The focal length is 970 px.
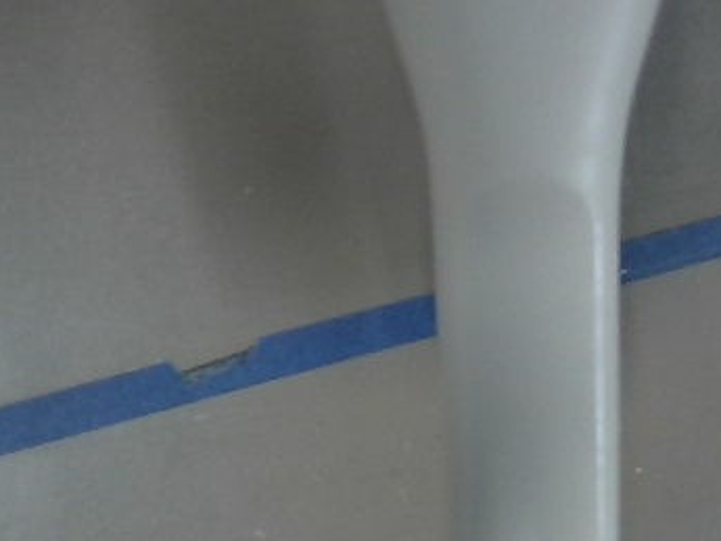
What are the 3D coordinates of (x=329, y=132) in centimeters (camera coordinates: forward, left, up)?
(17.8, 0.5, 2.5)

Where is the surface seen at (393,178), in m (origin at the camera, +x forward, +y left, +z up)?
(0.184, -0.006, 0.017)

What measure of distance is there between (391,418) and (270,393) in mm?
27

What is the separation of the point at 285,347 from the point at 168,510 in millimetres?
42

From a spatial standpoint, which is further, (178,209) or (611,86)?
(178,209)

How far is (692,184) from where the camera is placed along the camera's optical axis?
200 millimetres

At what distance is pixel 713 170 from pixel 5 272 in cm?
13.9

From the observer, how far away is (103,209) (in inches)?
6.84

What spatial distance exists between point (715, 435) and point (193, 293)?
0.130 meters

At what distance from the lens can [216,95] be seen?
0.171 meters

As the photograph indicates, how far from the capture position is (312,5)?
0.556 ft

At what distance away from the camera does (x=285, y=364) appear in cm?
19.3

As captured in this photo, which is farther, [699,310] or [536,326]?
[699,310]

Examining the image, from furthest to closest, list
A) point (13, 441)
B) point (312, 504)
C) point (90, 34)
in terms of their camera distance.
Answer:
point (312, 504) → point (13, 441) → point (90, 34)

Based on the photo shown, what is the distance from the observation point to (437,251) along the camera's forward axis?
0.409ft

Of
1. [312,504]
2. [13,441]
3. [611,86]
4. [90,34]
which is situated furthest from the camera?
[312,504]

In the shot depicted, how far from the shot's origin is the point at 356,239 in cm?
18.7

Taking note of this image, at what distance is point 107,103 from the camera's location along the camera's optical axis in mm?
168

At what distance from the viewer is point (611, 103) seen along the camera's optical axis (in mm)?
116

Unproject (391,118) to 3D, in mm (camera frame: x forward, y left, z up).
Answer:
(180, -6, 28)

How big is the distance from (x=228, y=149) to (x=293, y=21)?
2.5 centimetres
